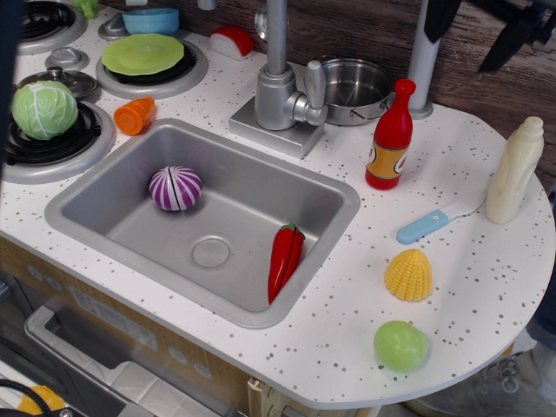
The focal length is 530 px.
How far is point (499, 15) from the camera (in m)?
0.367
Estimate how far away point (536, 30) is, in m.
0.357
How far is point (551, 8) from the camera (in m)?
0.339
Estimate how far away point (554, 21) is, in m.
0.348
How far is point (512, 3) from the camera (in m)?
0.365
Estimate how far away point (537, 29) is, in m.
0.357
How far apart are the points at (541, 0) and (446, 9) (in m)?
0.072
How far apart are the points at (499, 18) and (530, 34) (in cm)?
2.3
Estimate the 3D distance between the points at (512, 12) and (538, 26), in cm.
2.0
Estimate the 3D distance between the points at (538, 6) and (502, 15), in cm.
2.2
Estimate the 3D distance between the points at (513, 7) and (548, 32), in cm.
3.0
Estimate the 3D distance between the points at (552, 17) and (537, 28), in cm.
1.1
